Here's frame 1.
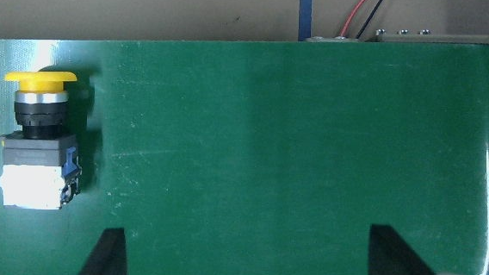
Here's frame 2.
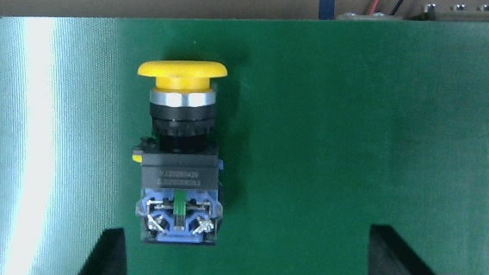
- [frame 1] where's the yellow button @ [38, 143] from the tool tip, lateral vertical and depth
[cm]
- Left 11.5 cm, up 2.1 cm, forward 7.2 cm.
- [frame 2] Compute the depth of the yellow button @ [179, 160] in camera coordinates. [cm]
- Around 17.6 cm.
